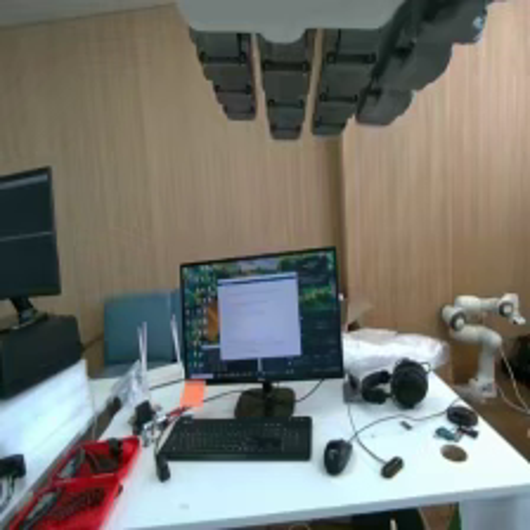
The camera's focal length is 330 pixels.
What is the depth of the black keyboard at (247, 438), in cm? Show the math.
Actual span ≈ 43.3 cm
Opposite edges: (169, 438), (311, 438)
Span in pixels = 311 - 169 = 142 px
Depth = focal length * actual span / span in pixels = 330 * 43.3 / 142 = 100.6 cm
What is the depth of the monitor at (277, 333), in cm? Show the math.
Actual span ≈ 53.0 cm
Opposite edges: (185, 339), (338, 330)
Span in pixels = sqrt((338 - 185)^2 + (339 - 330)^2) = 153 px
Depth = focal length * actual span / span in pixels = 330 * 53.0 / 153 = 114.3 cm
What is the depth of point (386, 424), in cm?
96.7
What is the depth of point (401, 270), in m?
2.647
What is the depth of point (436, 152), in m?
2.629
